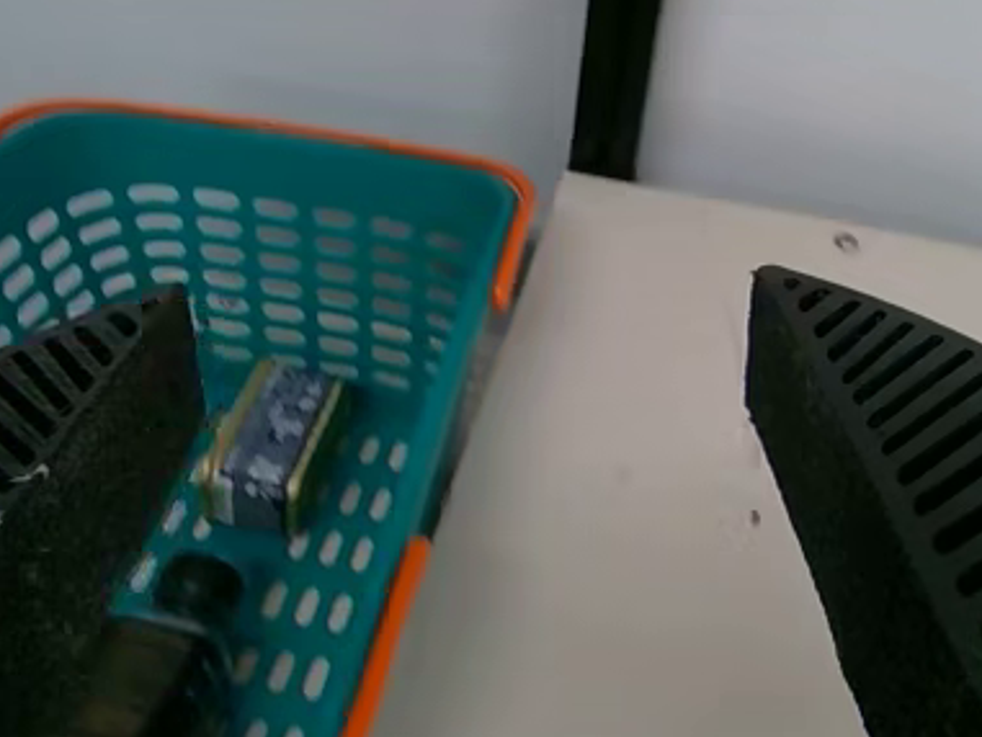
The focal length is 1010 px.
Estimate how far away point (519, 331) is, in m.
0.507
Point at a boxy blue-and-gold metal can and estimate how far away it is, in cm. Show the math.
Location: (277, 444)
Edge pixels: (237, 527), (302, 364)
Size in the image = √((302 - 237)² + (527 - 364)²) = 175 px
Real size ≈ 9.9 cm
Depth = focal length × real size / size in the image = 1010 × 9.9 / 175 = 57.1 cm
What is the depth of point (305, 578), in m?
0.546
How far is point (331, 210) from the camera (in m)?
0.569
